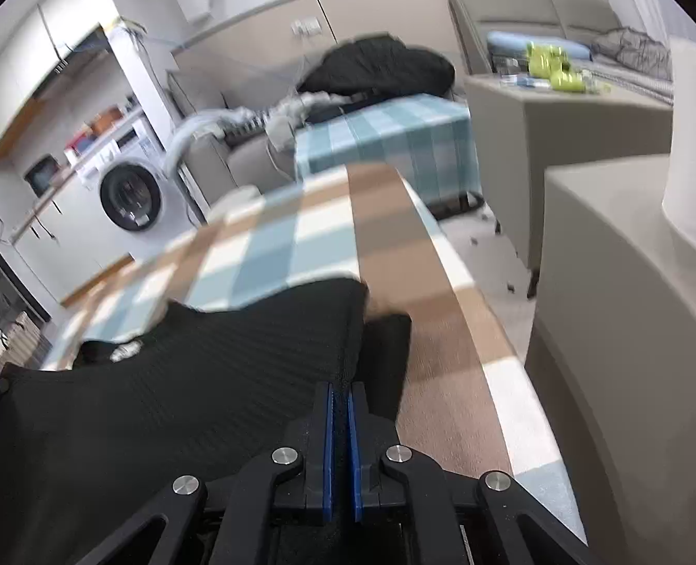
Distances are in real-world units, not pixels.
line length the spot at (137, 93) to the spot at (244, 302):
213.4cm.
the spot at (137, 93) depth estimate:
145.0cm.
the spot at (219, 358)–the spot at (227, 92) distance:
258.5cm.
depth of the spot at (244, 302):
28.7cm.
